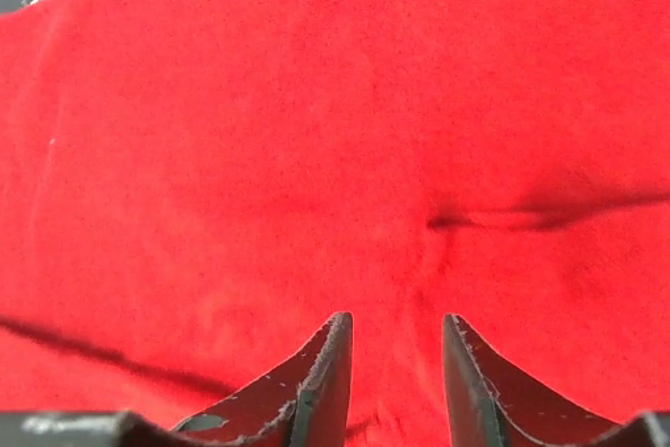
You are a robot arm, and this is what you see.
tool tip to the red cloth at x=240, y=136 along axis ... 13.0 centimetres.
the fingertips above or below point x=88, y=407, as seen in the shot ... Above.
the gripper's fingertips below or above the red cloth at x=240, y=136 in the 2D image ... Below.
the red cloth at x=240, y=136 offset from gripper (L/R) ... Left 7.8 centimetres.
